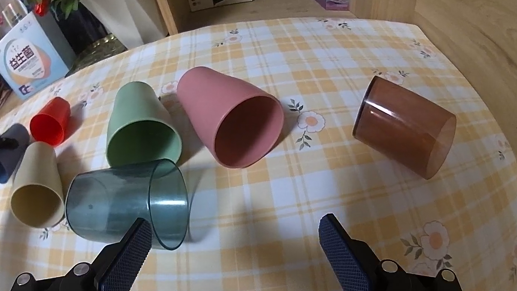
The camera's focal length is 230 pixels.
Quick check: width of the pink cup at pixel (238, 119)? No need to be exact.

Close to 6 cm.

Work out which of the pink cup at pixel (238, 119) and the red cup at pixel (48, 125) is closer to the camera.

The pink cup is nearer.

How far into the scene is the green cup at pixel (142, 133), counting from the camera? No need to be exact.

About 24 cm from the camera.

